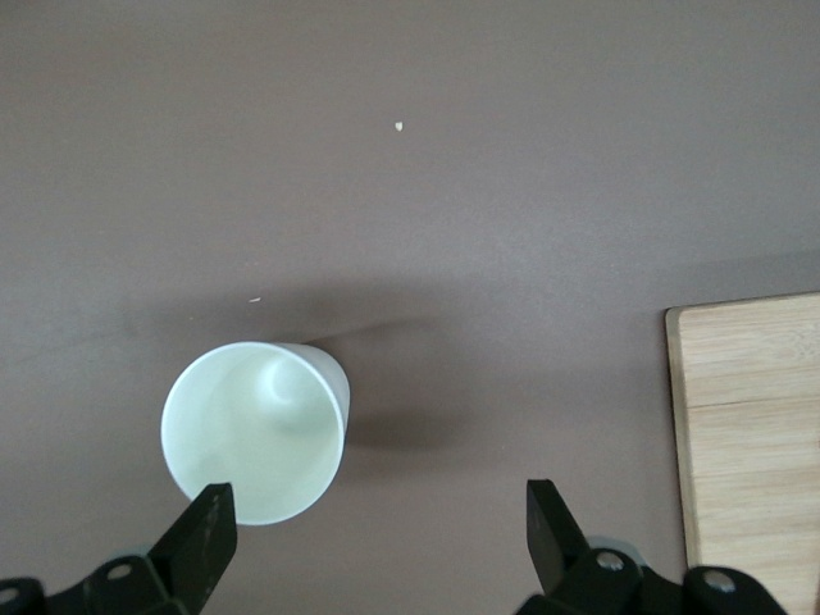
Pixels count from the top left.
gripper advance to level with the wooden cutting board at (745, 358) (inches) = 3.8
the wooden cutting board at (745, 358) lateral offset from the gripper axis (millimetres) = 187 to the right
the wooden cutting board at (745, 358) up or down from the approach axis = up
